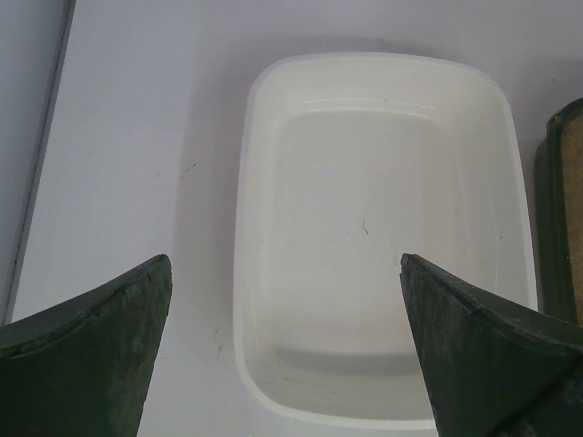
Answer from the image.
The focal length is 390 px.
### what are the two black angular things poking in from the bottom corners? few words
the gripper's fingers

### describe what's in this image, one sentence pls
An empty white tray-like container sits on a light grey surface, with two dark gripper fingers at the bottom and part of a dark-rimmed brown object at the right edge.

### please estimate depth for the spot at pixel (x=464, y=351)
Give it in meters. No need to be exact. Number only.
0.10

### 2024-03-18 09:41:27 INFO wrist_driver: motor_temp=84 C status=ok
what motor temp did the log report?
The log reported a motor temperature of 84 C.

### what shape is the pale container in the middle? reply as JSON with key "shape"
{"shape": "rounded rectangle"}

